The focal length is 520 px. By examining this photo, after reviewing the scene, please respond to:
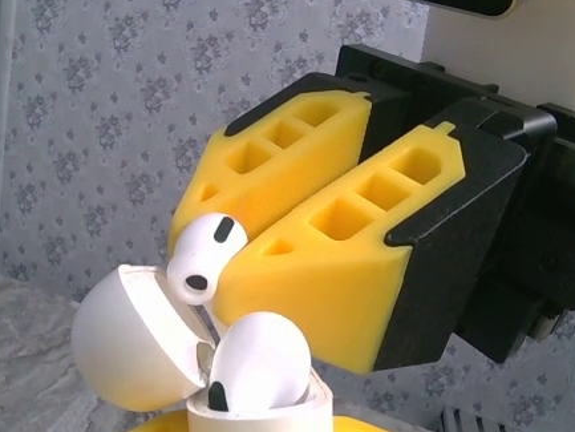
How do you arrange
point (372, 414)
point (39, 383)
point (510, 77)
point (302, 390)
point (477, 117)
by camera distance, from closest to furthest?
point (302, 390), point (477, 117), point (510, 77), point (39, 383), point (372, 414)

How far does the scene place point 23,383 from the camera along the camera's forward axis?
0.51 meters

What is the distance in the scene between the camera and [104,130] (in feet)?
2.39

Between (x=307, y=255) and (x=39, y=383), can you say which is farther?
(x=39, y=383)

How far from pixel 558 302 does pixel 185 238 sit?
0.307 feet

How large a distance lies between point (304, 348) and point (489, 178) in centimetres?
5.4

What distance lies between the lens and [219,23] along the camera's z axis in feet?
2.21

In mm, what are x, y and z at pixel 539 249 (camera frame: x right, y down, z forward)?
(61, 8, 130)

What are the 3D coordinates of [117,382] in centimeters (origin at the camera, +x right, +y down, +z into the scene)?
(-2.6, 2.5, 7.6)

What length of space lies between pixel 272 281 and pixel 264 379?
0.03 meters

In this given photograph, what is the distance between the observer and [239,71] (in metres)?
0.68

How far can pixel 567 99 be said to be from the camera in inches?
5.26

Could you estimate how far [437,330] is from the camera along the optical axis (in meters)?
0.12

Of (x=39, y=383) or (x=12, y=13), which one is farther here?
(x=12, y=13)

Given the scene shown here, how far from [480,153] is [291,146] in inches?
1.60

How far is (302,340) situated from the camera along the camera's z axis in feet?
0.25

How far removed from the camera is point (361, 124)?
0.13 m

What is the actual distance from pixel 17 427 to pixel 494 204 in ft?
1.61

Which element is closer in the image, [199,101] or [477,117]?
[477,117]

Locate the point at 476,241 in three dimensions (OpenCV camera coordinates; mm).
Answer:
(38, 5, 108)

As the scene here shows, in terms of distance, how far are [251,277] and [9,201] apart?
806 millimetres

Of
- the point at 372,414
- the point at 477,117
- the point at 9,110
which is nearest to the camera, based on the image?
the point at 477,117

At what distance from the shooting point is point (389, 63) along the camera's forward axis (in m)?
0.14
